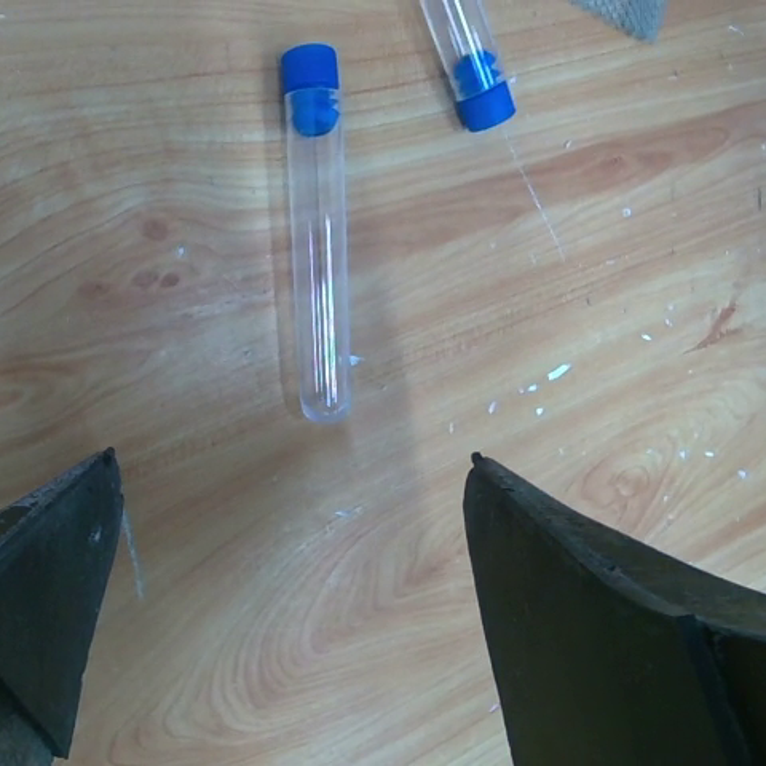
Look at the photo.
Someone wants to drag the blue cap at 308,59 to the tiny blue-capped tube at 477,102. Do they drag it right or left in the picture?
right
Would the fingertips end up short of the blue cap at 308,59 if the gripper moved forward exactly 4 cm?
yes
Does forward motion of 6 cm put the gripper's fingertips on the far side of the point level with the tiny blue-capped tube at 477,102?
no
